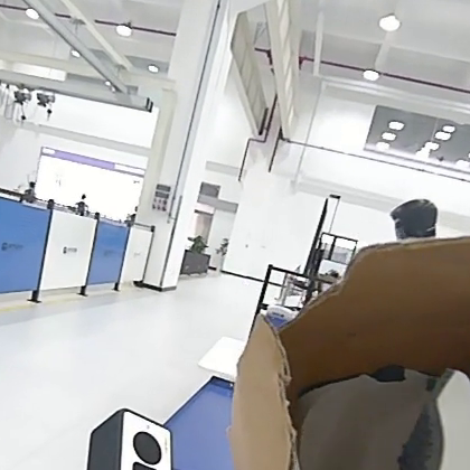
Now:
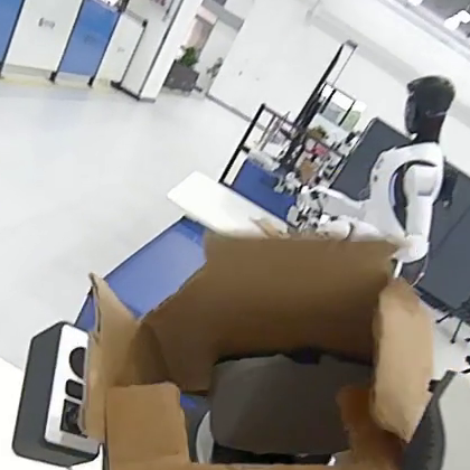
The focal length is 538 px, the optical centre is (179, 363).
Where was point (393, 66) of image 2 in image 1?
[380, 203]
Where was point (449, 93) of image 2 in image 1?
[431, 209]
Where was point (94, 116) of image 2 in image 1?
[124, 314]
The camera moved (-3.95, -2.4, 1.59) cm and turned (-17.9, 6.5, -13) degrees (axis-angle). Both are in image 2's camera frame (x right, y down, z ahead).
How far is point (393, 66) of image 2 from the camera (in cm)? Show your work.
Match in image 1: (380, 203)
Lens distortion: too large to triangulate
Depth ≈ 665.0 cm
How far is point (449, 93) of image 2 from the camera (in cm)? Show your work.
Match in image 1: (431, 209)
Lens distortion: too large to triangulate
Depth ≈ 207.6 cm
